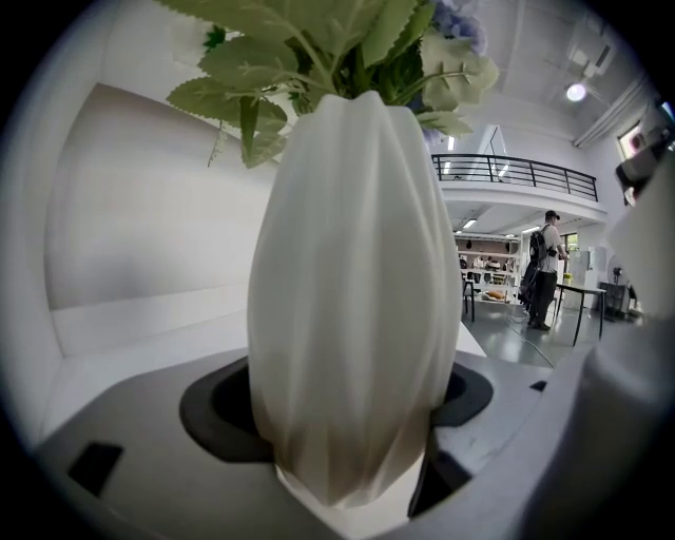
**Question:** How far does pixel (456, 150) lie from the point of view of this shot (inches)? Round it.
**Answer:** 120 in

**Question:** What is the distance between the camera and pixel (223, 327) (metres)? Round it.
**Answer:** 0.30 m

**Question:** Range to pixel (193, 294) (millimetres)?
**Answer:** 302 mm

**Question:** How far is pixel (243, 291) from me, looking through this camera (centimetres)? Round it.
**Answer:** 43 cm

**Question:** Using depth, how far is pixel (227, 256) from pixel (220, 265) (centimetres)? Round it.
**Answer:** 3 cm

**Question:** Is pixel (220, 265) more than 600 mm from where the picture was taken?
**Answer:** no

